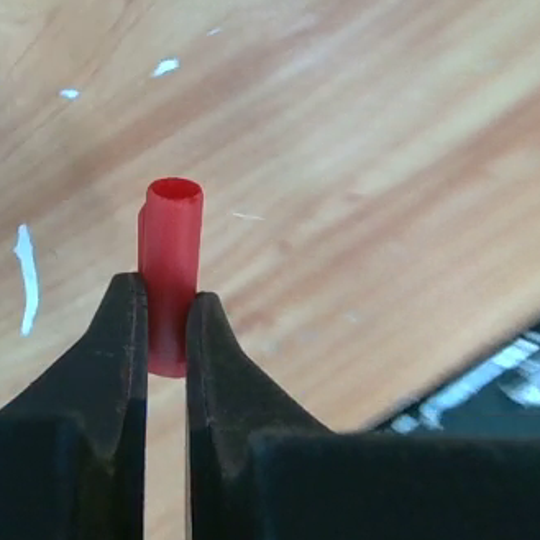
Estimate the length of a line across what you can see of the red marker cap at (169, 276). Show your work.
Physical size ≈ 1.1 cm
Edge pixels: (142, 275), (198, 279)
Apparent size = √((198 − 142)² + (279 − 275)²) = 56 px
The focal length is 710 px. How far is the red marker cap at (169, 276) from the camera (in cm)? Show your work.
Depth = focal length × physical size / apparent size = 710 × 1.1 / 56 = 13.9 cm
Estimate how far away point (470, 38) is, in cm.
19.8
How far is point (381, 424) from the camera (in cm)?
23.9
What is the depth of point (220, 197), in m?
0.203
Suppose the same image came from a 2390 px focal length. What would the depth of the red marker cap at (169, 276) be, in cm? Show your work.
Depth = focal length × physical size / apparent size = 2390 × 1.1 / 56 = 46.9 cm
